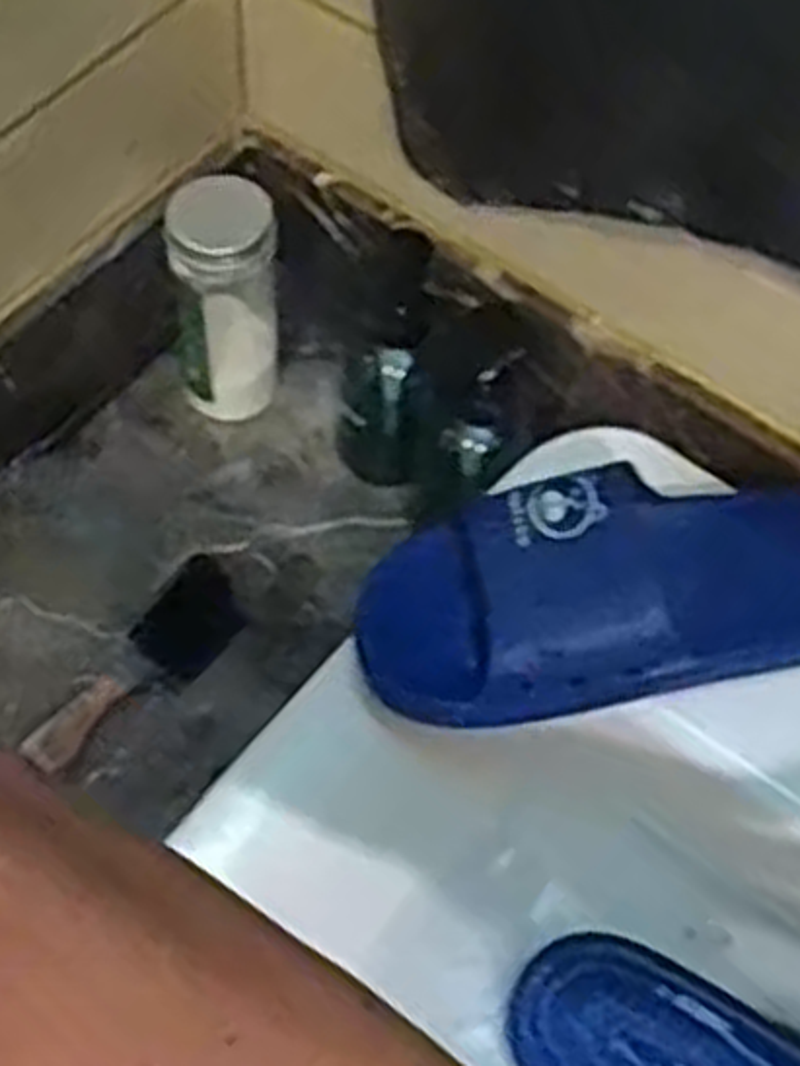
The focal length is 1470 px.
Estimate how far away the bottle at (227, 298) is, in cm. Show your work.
Opposite edges: (221, 174), (221, 422)
Physical size ≈ 13.8 cm
Apparent size = 422 − 174 = 248 px
Distance from the camera = focal length × physical size ÷ apparent size = 1470 × 13.8 ÷ 248 = 81.8 cm
